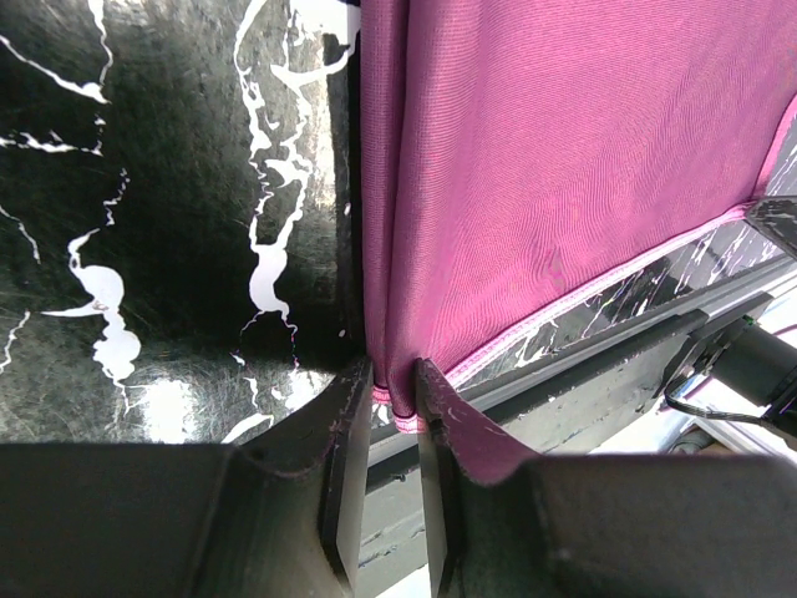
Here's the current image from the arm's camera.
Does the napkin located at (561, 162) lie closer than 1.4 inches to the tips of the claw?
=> no
